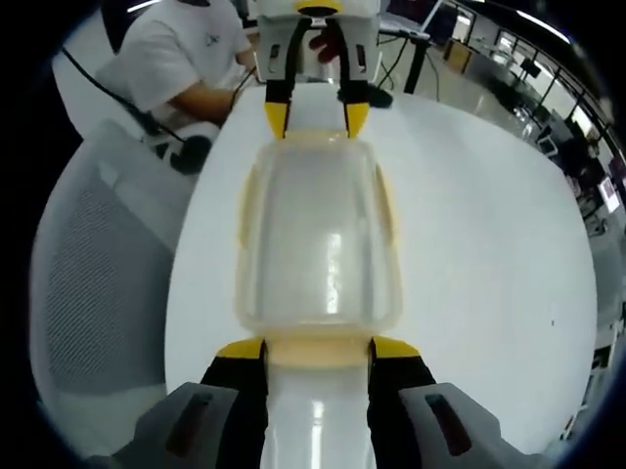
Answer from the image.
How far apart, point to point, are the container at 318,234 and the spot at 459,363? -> Just about 21.2 cm.
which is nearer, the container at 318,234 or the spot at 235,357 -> It looks like the spot at 235,357 is nearer.
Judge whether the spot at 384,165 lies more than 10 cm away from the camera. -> yes
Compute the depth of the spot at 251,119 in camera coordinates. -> It's 28.8 cm away.
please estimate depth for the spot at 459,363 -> Estimated at 15.7 cm.
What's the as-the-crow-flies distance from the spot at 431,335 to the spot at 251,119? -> It comes to 39.0 cm.
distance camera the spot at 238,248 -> Looks like 20.2 cm.
